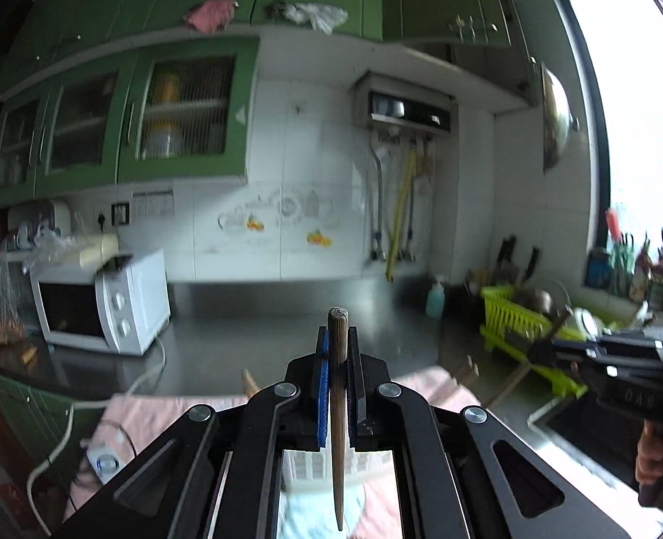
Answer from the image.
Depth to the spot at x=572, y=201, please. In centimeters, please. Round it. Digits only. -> 68
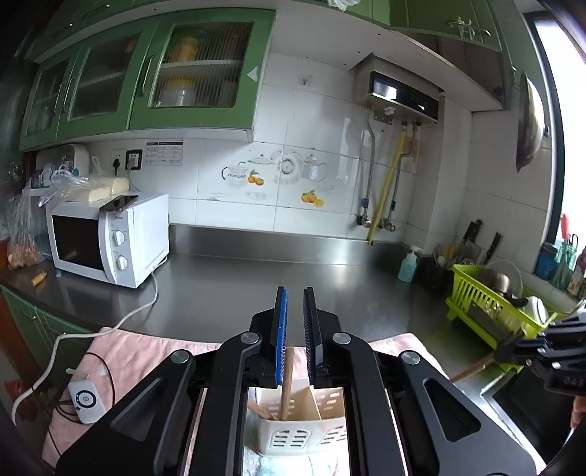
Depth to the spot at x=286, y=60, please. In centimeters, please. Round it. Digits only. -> 73
